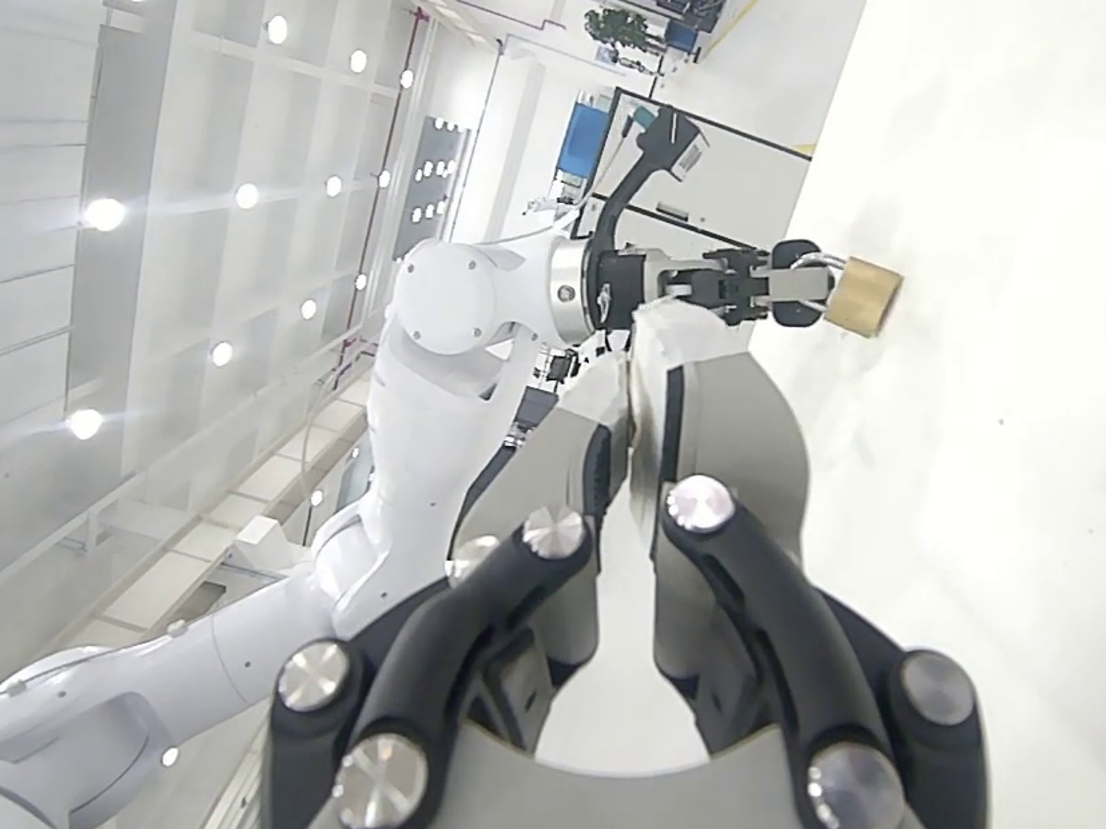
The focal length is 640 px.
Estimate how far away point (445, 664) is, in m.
0.072
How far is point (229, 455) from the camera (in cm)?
563.5
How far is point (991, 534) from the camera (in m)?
0.266
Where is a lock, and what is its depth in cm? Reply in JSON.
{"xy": [868, 297], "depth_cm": 40.3}
